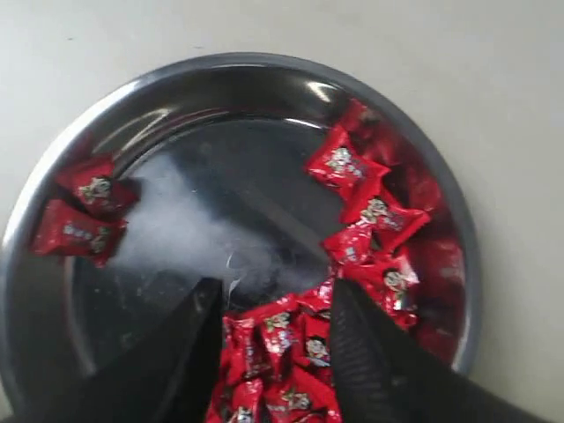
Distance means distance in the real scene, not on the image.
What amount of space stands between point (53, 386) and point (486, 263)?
24.3 centimetres

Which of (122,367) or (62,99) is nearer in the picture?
(122,367)

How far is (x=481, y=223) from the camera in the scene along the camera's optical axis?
0.858ft

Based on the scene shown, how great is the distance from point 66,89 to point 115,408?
0.24 meters

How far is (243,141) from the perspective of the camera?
258 mm

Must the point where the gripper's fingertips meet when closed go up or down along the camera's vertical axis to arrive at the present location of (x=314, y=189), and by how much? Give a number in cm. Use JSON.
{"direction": "up", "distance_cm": 3.4}

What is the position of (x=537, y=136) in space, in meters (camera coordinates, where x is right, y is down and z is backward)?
(0.156, -0.035, -0.268)

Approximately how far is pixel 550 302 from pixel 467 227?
89mm

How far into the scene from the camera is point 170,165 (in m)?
0.25

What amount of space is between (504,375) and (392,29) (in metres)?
0.22

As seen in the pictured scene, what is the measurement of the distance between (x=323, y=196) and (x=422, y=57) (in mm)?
106

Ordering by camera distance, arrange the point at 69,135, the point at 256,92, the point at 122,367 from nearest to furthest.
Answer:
1. the point at 122,367
2. the point at 69,135
3. the point at 256,92

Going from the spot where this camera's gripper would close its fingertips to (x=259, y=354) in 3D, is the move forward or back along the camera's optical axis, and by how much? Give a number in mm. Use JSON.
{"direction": "forward", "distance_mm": 100}

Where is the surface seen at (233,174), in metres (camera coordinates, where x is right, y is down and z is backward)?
(-0.028, -0.012, -0.256)

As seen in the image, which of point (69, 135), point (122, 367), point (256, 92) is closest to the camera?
point (122, 367)

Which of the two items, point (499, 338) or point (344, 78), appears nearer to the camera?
point (344, 78)

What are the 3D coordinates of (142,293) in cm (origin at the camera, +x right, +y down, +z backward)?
(-7.8, 5.6, -24.6)

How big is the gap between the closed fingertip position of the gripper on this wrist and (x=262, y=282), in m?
0.13

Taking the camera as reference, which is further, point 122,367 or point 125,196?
point 125,196

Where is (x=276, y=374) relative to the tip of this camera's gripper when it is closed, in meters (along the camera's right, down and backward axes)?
(-0.002, 0.058, -0.097)

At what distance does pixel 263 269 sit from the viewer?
0.822ft

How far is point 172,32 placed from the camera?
266 mm

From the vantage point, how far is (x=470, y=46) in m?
0.27

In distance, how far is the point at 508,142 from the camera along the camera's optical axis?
0.27 metres

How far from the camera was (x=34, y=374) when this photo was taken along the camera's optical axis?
207 millimetres

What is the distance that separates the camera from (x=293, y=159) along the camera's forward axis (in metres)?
0.26

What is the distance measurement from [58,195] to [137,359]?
173 mm
